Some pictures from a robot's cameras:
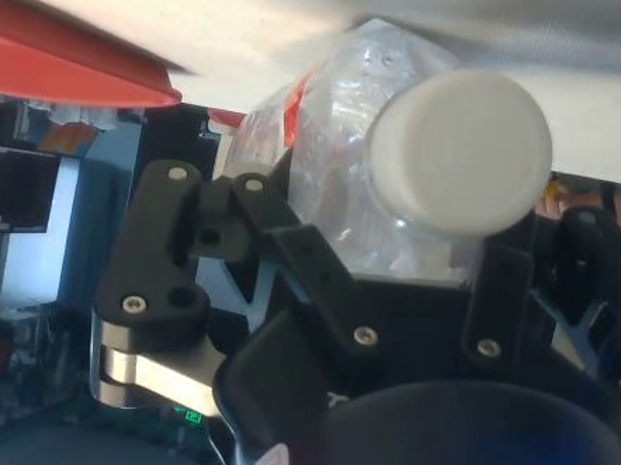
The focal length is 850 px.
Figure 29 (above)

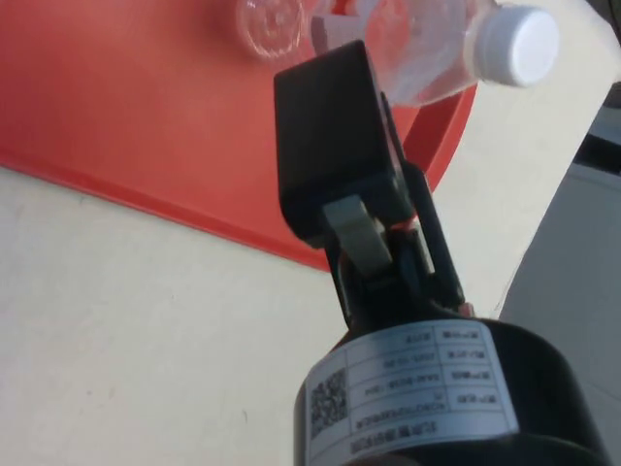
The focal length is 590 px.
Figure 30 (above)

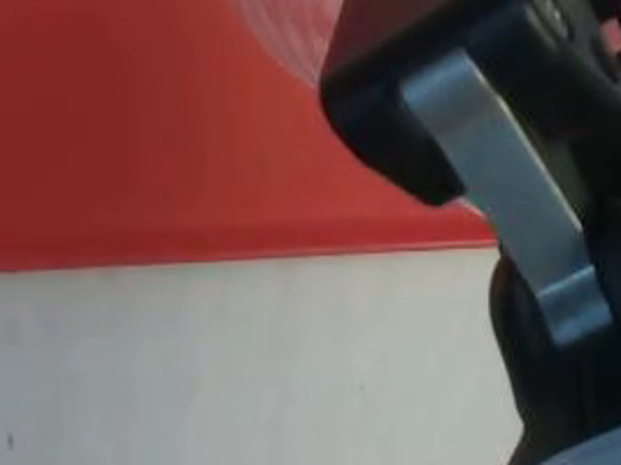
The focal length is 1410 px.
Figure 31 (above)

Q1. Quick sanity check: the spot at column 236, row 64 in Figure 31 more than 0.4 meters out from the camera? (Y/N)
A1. Y

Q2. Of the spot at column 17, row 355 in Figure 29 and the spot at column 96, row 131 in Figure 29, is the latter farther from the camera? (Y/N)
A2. N

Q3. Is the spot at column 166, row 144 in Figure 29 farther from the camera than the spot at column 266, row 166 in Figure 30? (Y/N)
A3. Y

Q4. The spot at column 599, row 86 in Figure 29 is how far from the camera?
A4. about 0.3 meters

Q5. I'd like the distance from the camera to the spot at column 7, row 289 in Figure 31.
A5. about 0.5 meters

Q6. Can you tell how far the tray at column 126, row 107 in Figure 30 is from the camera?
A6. about 0.4 meters

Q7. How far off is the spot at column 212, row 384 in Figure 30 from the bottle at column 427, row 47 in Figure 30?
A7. about 0.4 meters

